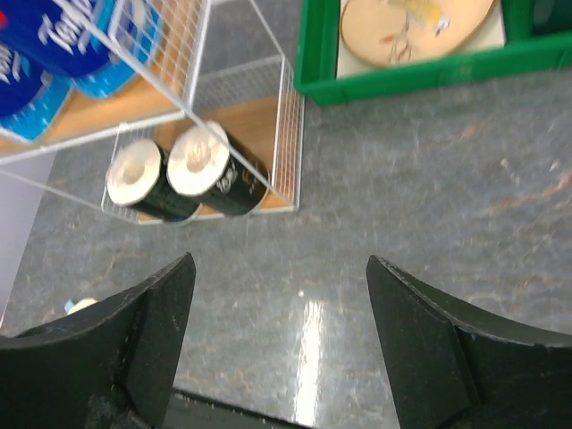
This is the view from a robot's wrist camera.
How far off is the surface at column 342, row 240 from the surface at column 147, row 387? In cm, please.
37.2 centimeters.
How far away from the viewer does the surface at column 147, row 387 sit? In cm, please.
9.9 centimeters.
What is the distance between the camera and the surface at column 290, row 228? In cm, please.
48.8 centimeters.
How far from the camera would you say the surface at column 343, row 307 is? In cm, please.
42.6 centimeters.
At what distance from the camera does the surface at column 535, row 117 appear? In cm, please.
40.0 centimeters.
